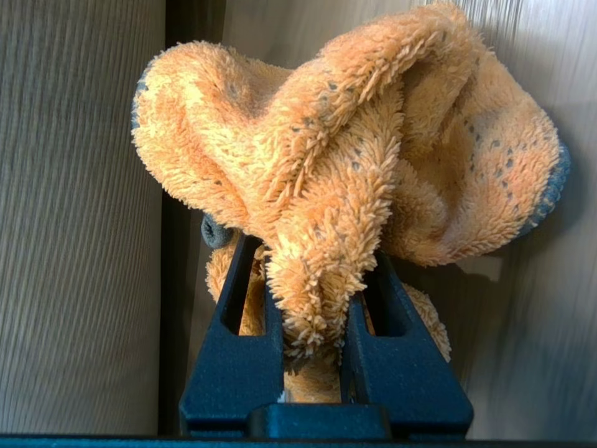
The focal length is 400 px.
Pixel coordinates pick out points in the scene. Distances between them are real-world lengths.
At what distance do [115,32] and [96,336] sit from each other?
0.137 metres

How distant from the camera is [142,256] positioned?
19.0 centimetres

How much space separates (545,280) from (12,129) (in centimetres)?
17.2

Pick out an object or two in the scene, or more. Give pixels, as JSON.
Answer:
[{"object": "bunched cloth", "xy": [344, 142]}]

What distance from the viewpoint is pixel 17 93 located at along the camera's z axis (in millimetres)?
124

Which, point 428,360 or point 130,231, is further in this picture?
point 130,231

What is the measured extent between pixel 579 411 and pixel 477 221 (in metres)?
0.072

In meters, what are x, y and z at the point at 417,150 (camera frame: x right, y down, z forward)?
(0.030, -0.019, 0.105)

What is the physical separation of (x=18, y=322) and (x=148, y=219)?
0.232 ft

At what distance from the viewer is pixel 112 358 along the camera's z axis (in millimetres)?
203

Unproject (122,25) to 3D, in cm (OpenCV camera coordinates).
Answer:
(-6.3, -7.2, 13.9)

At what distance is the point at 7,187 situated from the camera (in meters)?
0.137

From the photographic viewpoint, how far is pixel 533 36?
10.0 cm

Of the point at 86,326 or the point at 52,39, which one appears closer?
the point at 52,39

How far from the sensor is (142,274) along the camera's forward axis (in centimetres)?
19.5

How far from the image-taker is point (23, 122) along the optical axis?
0.426 feet

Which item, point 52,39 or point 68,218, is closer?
point 52,39

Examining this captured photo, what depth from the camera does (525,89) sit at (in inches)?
4.00
